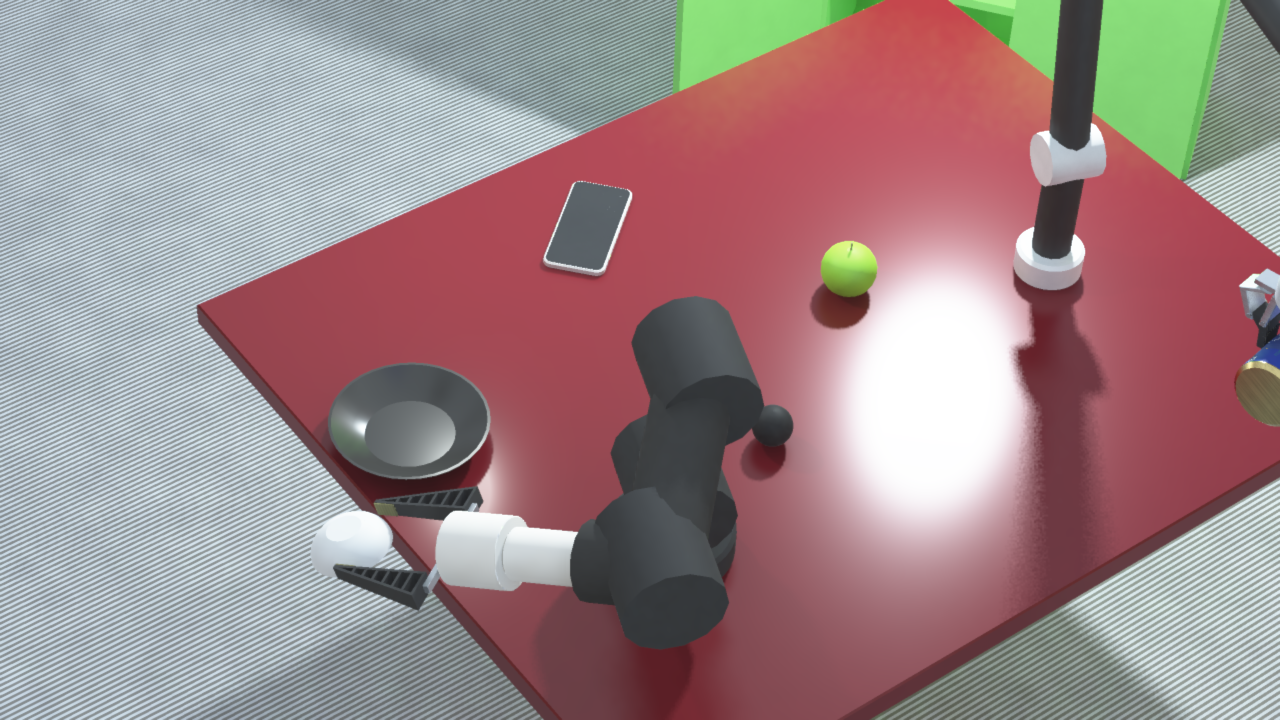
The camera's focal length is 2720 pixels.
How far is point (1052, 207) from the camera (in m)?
2.894
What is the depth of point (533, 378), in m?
2.840
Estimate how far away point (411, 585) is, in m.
2.475
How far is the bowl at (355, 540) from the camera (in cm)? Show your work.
Actual size ≈ 7.6 cm
Edges: (311, 554), (390, 530)
Size in the image = √((390 − 311)² + (554 − 530)²) = 83 px
Depth = focal length × actual size ÷ size in the image = 2720 × 7.6 ÷ 83 = 249.1 cm
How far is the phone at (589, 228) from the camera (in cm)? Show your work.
Actual size ≈ 6.9 cm
Edges: (560, 218), (616, 239)
Size in the image = √((616 − 560)² + (239 − 218)²) = 60 px
Depth = focal length × actual size ÷ size in the image = 2720 × 6.9 ÷ 60 = 312.8 cm
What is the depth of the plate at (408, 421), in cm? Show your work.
Actual size ≈ 16.4 cm
Edges: (328, 421), (490, 421)
Size in the image = 490 − 328 = 162 px
Depth = focal length × actual size ÷ size in the image = 2720 × 16.4 ÷ 162 = 275.4 cm
